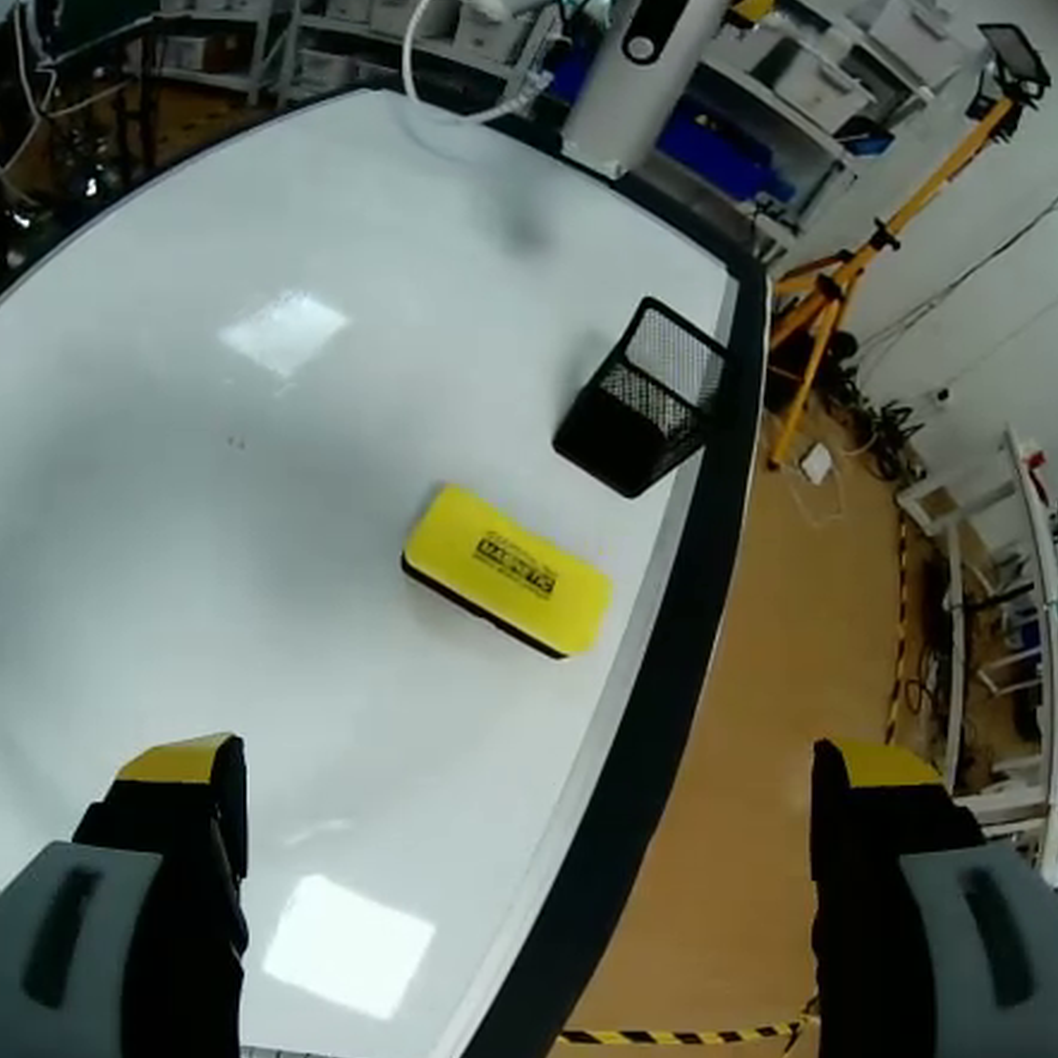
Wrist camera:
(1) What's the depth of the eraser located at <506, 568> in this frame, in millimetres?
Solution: 264 mm.
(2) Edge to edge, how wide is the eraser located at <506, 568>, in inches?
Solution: 2.0 in.
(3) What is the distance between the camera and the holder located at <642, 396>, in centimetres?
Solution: 26.8 cm.
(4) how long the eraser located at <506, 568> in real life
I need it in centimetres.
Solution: 11.3 cm.
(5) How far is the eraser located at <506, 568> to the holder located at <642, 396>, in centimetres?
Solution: 12.0 cm.
